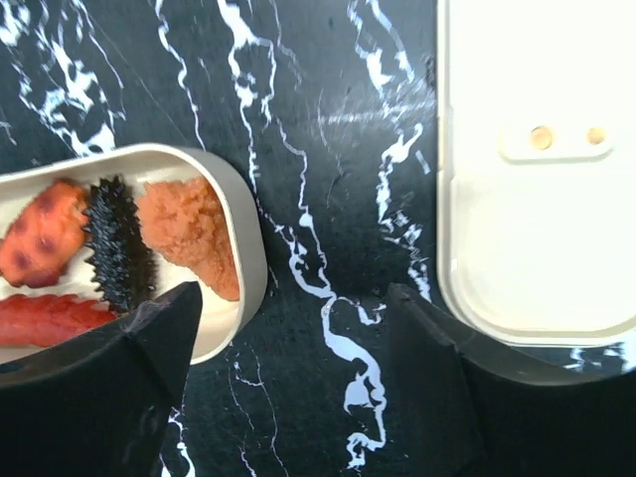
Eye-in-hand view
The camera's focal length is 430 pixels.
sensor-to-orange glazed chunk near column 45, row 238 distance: 0.226 m
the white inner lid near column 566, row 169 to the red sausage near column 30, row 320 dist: 0.276 m
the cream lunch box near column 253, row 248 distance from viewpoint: 0.204 m
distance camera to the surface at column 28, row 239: 0.228 m
